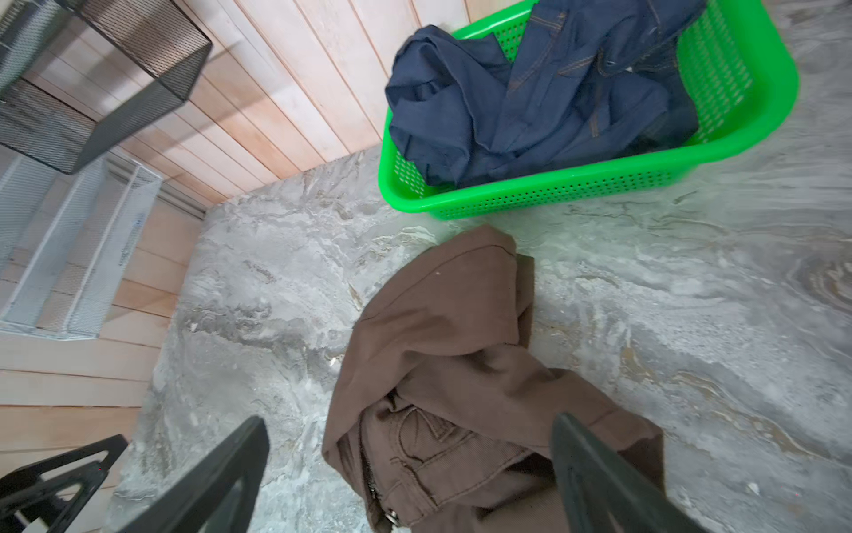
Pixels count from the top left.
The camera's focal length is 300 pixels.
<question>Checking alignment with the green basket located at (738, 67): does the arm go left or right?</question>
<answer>Right.</answer>
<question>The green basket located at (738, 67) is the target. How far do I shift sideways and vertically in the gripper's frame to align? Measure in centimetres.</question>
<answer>Right 29 centimetres, then up 11 centimetres.</answer>
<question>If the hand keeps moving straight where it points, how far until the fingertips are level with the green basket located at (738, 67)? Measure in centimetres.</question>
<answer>24 centimetres.</answer>
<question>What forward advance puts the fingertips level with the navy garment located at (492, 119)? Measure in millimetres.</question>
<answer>345 millimetres.</answer>
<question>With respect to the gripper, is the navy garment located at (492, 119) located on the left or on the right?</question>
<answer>Right.</answer>
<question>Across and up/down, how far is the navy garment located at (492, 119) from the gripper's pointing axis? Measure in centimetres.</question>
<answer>Right 11 centimetres, then up 7 centimetres.</answer>
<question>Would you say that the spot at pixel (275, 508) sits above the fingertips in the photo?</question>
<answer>No.</answer>
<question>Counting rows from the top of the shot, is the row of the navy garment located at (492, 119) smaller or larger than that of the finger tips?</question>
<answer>Smaller.</answer>
